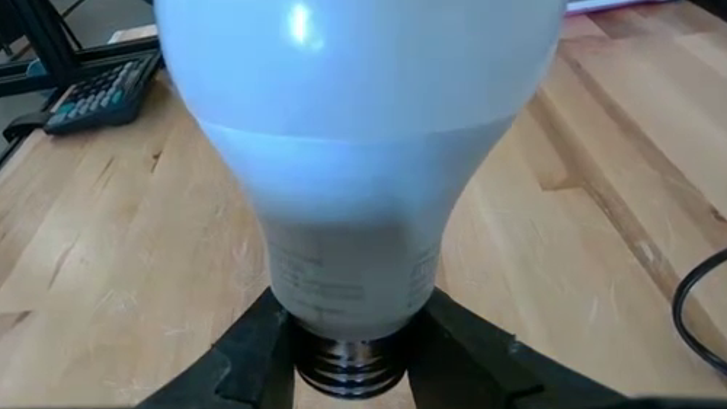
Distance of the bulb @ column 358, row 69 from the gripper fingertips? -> 6.7 cm
